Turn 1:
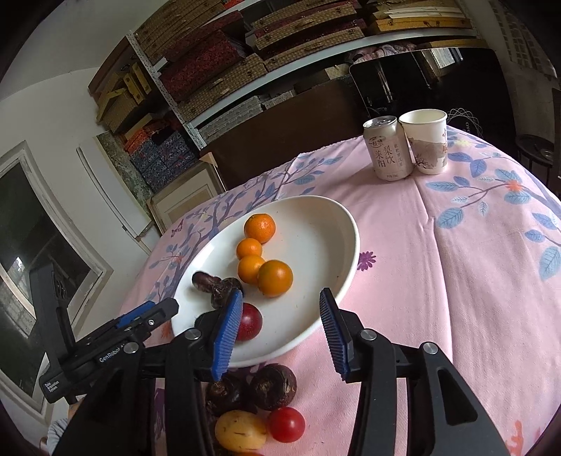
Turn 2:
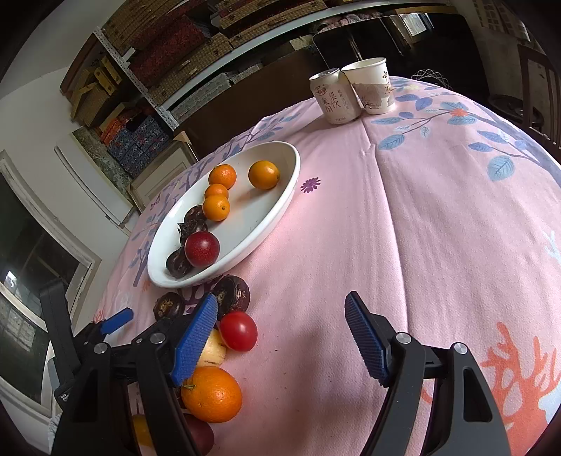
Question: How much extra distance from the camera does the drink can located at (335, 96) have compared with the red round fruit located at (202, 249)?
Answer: approximately 2.6in

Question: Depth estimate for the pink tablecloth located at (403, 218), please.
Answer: approximately 6.0in

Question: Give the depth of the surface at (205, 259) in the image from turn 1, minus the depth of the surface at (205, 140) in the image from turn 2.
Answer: -30.1in

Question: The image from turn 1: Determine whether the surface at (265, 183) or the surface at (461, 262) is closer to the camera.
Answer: the surface at (461, 262)

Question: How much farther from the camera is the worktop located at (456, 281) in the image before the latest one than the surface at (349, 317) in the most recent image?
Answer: 1.4in

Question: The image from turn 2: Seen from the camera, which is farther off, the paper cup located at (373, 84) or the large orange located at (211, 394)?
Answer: the paper cup

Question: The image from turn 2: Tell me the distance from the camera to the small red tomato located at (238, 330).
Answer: approximately 5.6in

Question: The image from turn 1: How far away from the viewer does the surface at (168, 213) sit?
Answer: approximately 52.2in

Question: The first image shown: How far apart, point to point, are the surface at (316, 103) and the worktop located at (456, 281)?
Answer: approximately 40.5in

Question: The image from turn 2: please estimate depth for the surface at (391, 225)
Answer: approximately 6.1in

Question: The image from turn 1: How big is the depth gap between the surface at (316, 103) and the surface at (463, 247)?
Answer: approximately 29.3in

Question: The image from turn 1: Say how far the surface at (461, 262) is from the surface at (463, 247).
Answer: approximately 0.8in

